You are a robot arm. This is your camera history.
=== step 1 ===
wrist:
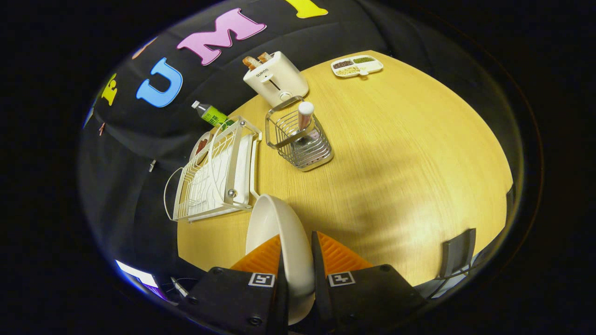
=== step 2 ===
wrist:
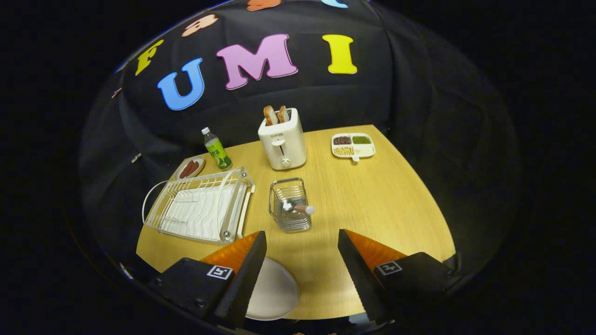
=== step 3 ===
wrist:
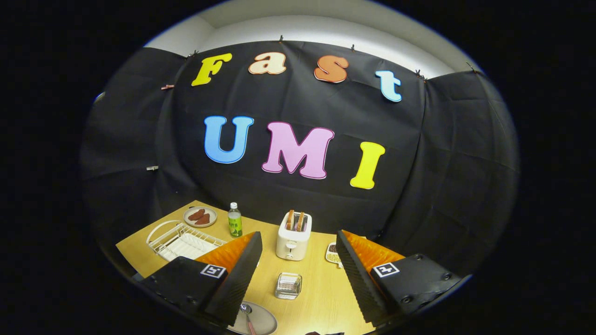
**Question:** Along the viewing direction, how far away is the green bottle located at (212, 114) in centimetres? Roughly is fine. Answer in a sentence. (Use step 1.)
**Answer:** I'd say 41 cm.

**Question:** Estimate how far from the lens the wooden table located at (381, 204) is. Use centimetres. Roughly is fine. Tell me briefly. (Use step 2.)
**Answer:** Roughly 32 cm from the viewpoint.

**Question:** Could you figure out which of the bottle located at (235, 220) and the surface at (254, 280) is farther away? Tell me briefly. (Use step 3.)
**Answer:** Farther: the bottle located at (235, 220)

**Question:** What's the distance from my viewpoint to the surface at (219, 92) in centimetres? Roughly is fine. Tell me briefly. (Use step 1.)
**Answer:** 56 cm, roughly.

